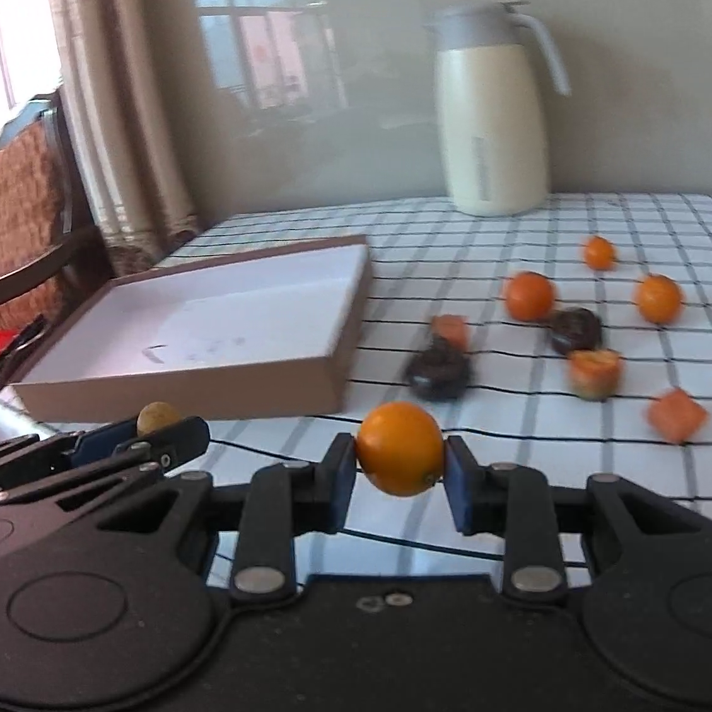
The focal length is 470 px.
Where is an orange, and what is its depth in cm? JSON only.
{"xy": [400, 447], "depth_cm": 13.4}
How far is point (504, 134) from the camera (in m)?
0.509
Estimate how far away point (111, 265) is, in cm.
83.4
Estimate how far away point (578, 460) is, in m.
0.235
